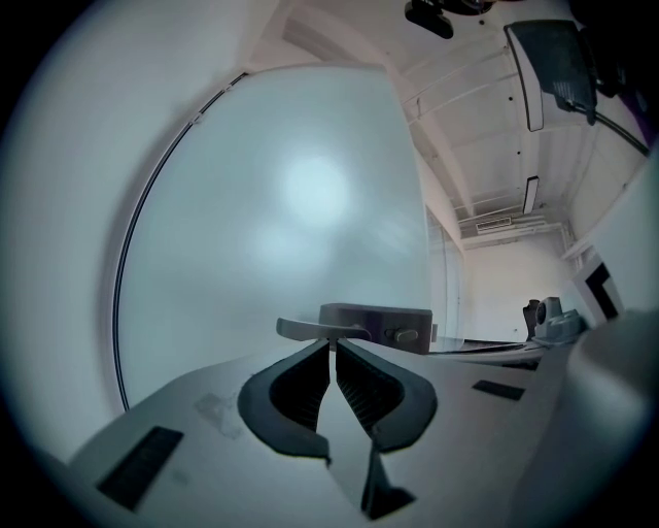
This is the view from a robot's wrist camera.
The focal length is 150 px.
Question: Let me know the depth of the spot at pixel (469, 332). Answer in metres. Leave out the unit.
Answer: 2.95

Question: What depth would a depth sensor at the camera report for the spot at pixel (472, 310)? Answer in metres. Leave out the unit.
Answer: 3.07

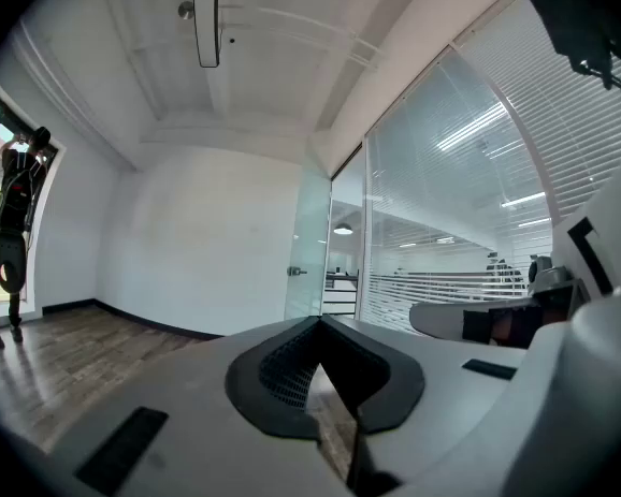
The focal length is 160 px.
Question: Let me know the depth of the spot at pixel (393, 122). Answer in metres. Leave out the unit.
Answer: 0.95

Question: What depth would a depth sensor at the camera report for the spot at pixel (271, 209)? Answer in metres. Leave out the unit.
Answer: 2.05

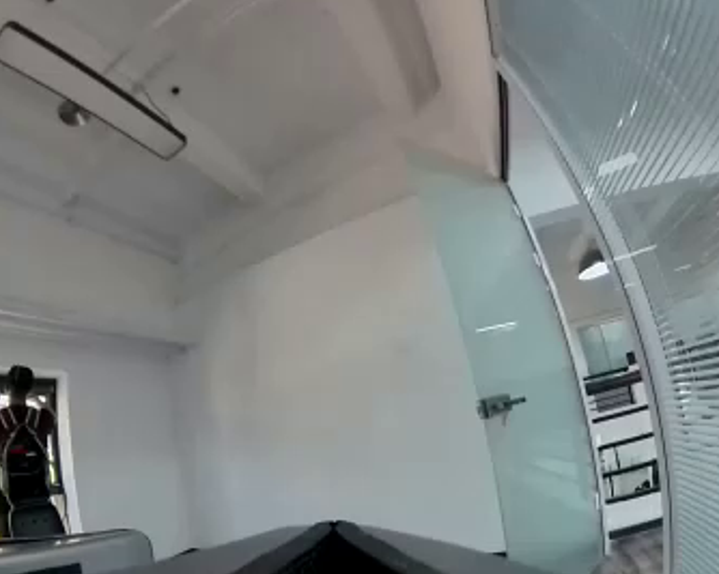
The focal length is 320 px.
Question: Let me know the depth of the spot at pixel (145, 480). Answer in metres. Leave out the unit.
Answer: 2.11

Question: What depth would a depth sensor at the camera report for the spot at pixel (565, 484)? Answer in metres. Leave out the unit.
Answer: 1.20

